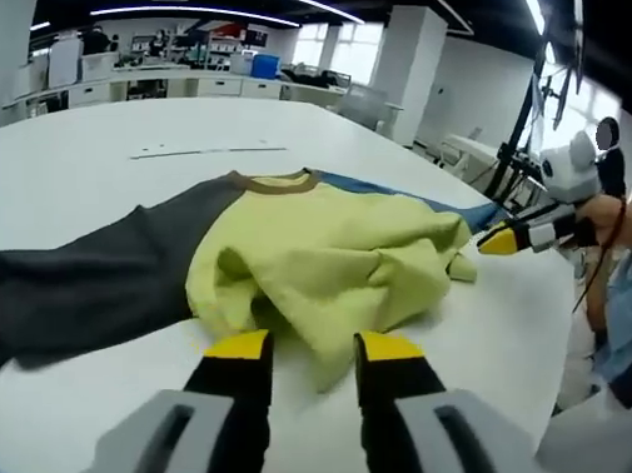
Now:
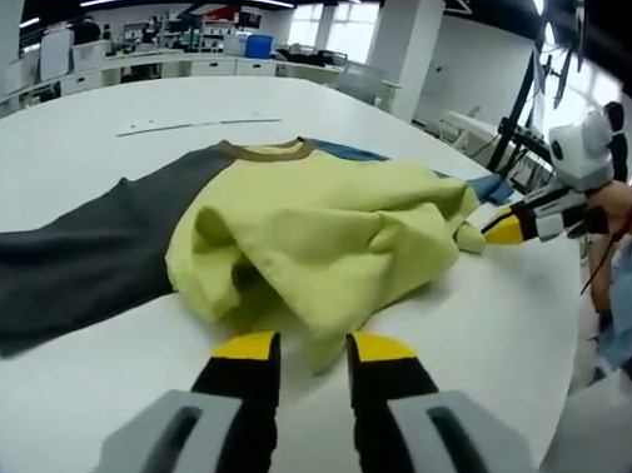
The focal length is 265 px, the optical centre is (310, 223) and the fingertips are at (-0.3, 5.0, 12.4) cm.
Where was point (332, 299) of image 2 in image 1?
[336, 328]
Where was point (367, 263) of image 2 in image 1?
[367, 296]
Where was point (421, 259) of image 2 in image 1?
[415, 291]
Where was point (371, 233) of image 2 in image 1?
[370, 269]
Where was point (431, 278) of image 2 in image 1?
[424, 307]
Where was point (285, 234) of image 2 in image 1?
[295, 270]
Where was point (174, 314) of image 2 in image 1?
[194, 338]
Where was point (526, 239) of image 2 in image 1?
[519, 249]
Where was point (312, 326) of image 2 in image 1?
[318, 351]
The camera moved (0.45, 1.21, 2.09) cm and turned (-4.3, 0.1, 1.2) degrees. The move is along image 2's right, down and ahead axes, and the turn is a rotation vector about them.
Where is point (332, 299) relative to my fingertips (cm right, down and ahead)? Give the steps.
Same point in image 1: (336, 328)
Lens distortion: small
With the camera's turn undone = (336, 328) rotated by (4.3, -0.1, -1.2) degrees = (337, 305)
Disparity in y = 305 − 299 = 6 px, too small to triangulate
Depth ≈ 13.2 cm
Right of the camera = (x − centre x) × depth / focal length = (332 − 310) × 13.2 / 265 = 1.1 cm
Down from the camera = (y − centre y) × depth / focal length = (299 − 223) × 13.2 / 265 = 3.8 cm
From the fingertips = (right, down, depth) − fingertips = (1.1, 3.8, 13.2) − (-0.3, 5.0, 12.4) = (1.4, -1.2, 0.8) cm
Between the fingers? maybe
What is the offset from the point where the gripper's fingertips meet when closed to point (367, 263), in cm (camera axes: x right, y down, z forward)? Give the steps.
Same point in image 1: (367, 296)
Lens distortion: too large to triangulate
Depth ≈ 15.7 cm
Right of the camera = (x − centre x) × depth / focal length = (367 − 310) × 15.7 / 265 = 3.4 cm
Down from the camera = (y − centre y) × depth / focal length = (263 − 223) × 15.7 / 265 = 2.4 cm
From the fingertips = (right, down, depth) − fingertips = (3.4, 2.4, 15.7) − (-0.3, 5.0, 12.4) = (3.7, -2.6, 3.3) cm
Between the fingers? no
